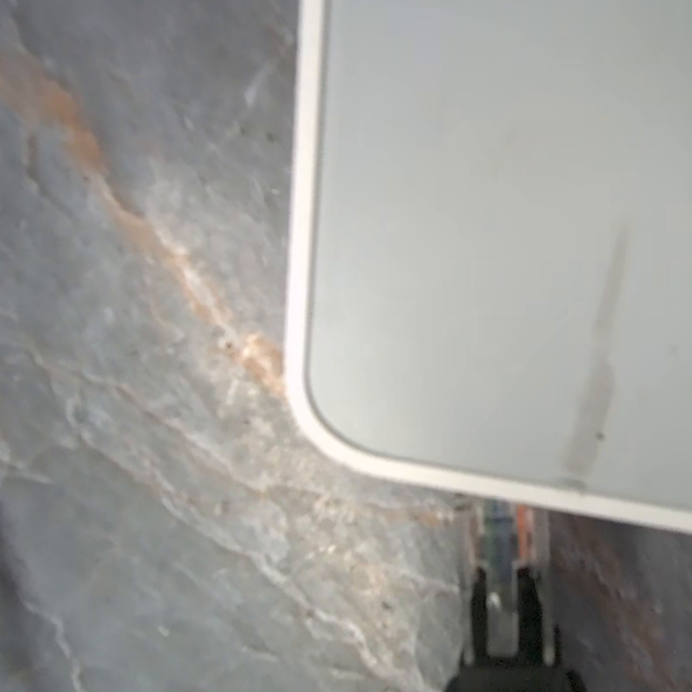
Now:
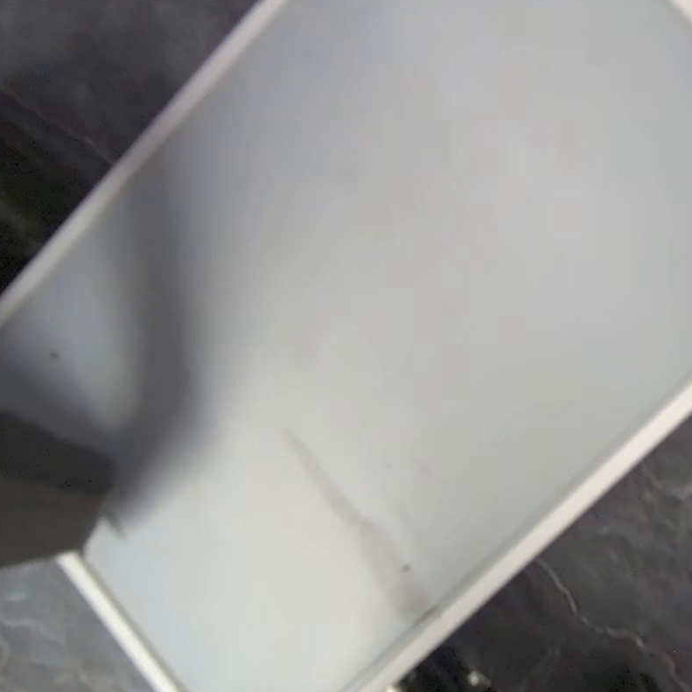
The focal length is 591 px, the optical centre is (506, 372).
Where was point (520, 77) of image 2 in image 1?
out of view
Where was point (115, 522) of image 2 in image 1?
moved
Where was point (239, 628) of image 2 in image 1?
moved
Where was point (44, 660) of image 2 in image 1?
out of view
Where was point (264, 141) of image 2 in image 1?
out of view
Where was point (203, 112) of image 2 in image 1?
moved
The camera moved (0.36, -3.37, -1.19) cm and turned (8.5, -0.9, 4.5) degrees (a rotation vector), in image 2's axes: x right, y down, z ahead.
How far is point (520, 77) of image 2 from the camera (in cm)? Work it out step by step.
Same point in image 1: out of view, so can't triangulate
Depth ≈ 7.6 cm
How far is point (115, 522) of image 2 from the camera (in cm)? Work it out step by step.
Same point in image 1: it moved, so can't triangulate
Depth ≈ 8.0 cm
